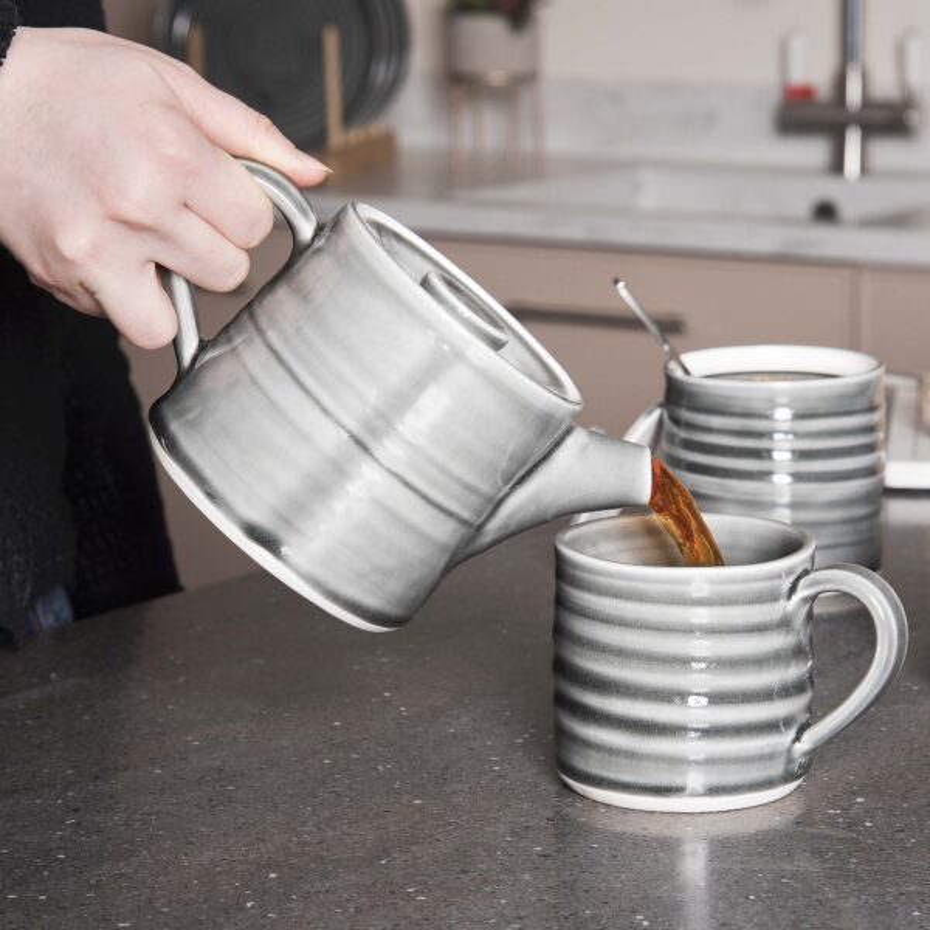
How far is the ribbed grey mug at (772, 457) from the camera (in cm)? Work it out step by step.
Edges: (625, 438), (884, 438)
Actual size ≈ 14.5 cm
Apparent size = 884 - 625 = 259 px
Focal length ≈ 1780 px
Distance = focal length × actual size / apparent size = 1780 × 14.5 / 259 = 99.7 cm
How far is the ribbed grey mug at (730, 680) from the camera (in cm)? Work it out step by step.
Edges: (552, 656), (906, 656)
Actual size ≈ 14.2 cm
Apparent size = 906 - 552 = 354 px
Distance = focal length × actual size / apparent size = 1780 × 14.2 / 354 = 71.4 cm
